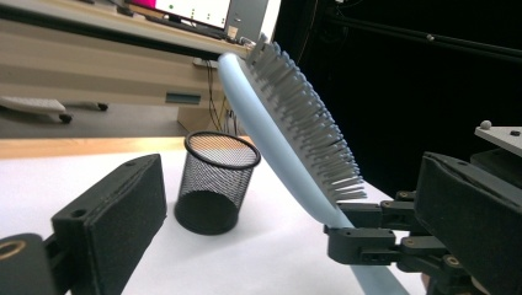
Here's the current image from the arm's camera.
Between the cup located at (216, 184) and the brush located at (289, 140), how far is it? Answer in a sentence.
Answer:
The distance is about 15.9 cm.
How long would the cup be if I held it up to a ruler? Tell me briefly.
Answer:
12.4 cm.
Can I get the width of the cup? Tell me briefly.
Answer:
7.3 cm, roughly.
